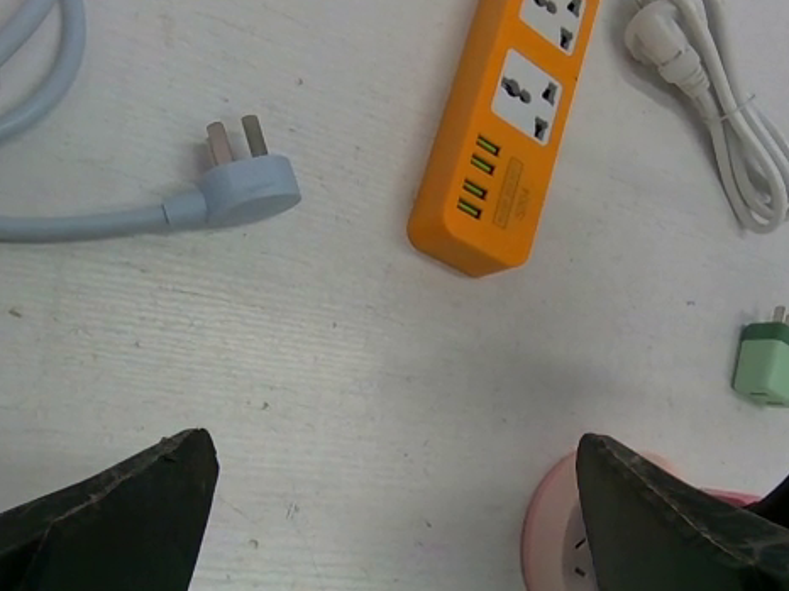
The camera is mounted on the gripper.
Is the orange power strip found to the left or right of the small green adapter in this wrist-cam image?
left
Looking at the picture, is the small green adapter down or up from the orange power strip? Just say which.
down
